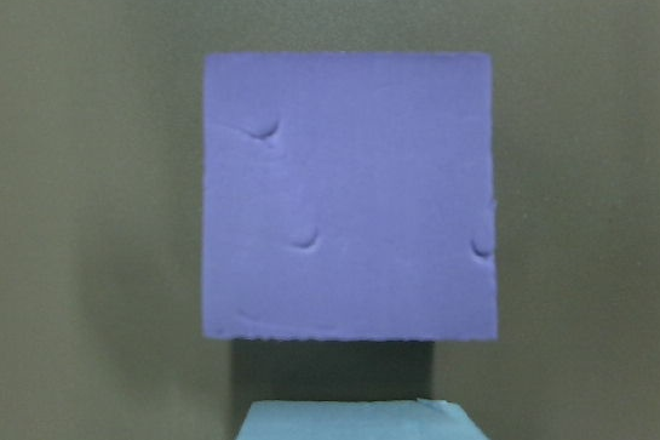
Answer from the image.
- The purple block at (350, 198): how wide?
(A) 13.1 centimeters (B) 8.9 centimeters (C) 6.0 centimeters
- C
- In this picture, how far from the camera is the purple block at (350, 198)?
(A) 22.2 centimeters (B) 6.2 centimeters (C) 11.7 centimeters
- C
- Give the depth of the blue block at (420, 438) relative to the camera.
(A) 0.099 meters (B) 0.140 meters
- B
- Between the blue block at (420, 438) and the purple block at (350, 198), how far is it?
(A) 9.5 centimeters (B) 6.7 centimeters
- B
